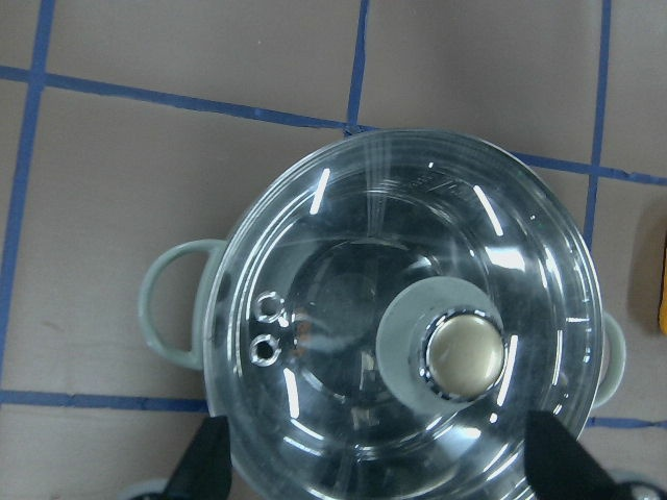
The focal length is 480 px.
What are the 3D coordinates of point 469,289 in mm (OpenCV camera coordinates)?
(69, 21, 253)

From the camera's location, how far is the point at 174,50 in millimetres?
380

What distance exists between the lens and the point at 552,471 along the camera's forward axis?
0.415 ft

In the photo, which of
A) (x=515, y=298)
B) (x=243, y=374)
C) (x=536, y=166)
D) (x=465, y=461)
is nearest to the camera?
(x=243, y=374)

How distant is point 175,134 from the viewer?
381mm

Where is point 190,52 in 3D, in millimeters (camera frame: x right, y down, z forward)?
(-117, -156, 382)

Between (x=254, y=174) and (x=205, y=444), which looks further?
(x=254, y=174)

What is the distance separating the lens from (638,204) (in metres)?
0.467

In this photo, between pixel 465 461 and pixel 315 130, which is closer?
pixel 465 461

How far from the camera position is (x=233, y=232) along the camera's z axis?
0.272 m

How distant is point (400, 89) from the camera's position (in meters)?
0.418

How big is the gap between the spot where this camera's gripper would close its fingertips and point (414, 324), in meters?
0.088

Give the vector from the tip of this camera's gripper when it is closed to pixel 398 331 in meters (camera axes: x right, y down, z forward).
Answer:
(0.019, -0.016, 0.085)

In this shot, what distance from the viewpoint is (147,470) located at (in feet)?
1.229

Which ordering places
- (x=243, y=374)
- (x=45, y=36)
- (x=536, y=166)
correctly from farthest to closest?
(x=536, y=166) → (x=45, y=36) → (x=243, y=374)

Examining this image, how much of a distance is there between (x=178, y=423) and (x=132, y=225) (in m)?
0.160

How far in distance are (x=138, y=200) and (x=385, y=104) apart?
8.59 inches

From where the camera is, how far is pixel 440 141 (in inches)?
11.44

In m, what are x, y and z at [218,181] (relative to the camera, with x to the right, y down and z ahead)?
(-0.096, -0.054, 0.388)

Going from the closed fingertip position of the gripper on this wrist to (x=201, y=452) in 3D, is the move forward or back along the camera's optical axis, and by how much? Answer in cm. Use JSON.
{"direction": "back", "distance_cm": 3.8}

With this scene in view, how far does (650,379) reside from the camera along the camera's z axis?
0.469 m

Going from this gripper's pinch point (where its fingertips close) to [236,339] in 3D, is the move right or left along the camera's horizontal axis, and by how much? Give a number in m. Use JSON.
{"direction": "left", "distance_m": 0.069}

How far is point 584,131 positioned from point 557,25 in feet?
0.336

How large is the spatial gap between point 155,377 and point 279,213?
192 mm

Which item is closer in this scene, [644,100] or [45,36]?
[45,36]

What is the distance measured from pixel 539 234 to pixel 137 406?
321mm

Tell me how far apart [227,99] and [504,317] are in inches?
10.66
